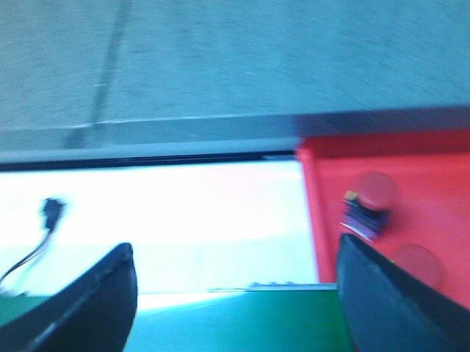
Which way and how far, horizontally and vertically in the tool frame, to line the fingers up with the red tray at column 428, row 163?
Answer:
You'd move 22.1 cm to the right and 7.2 cm down.
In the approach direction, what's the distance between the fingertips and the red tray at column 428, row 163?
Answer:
I'd say 29.9 cm.
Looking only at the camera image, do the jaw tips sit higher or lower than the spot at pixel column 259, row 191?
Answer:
The jaw tips are lower in the camera image.
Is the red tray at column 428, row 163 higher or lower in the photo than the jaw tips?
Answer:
In the photo, the red tray at column 428, row 163 appears higher than the jaw tips.
